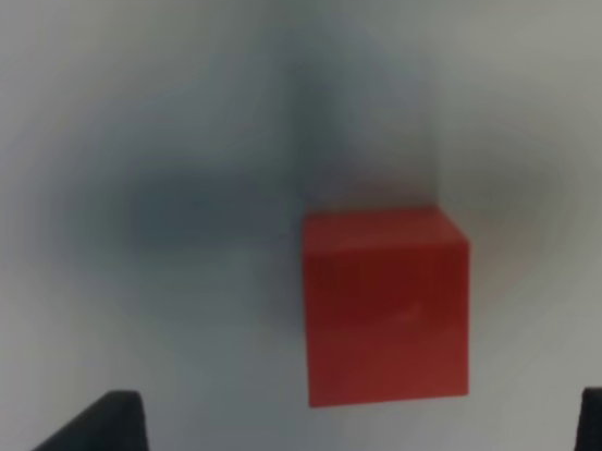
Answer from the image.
Question: Check whether the width of the red block is under 0.6 in.
Answer: No

